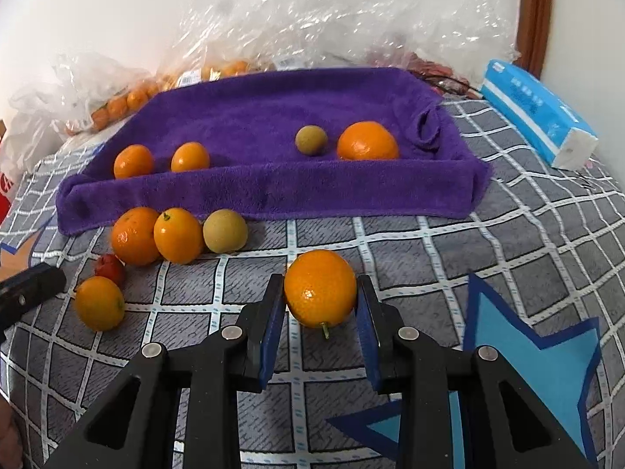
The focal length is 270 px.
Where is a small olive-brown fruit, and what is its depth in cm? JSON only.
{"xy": [310, 141], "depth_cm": 20.7}
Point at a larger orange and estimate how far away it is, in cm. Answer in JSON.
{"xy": [367, 142], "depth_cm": 16.8}
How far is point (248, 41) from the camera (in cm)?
33.8
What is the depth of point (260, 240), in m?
0.17
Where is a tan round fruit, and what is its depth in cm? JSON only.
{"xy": [225, 231], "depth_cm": 14.6}
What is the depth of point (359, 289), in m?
0.11
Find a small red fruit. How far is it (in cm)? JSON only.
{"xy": [111, 268], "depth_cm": 13.1}
